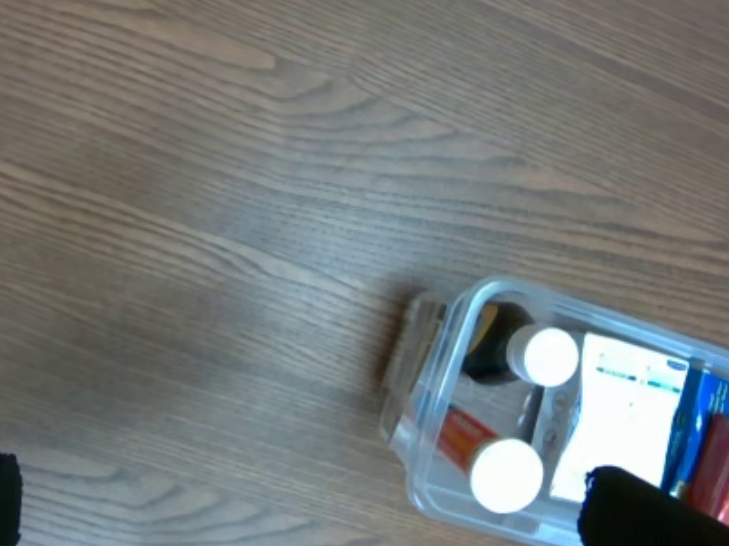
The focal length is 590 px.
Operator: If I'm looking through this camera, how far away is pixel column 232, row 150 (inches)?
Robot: 15 inches
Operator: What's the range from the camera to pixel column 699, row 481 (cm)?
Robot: 41 centimeters
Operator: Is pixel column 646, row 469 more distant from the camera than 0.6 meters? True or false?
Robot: false
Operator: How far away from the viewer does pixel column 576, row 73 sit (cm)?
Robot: 43 centimeters
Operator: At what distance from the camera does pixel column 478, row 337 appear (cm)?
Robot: 35 centimeters
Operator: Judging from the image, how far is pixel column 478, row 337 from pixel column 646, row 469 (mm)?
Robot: 164 millimeters
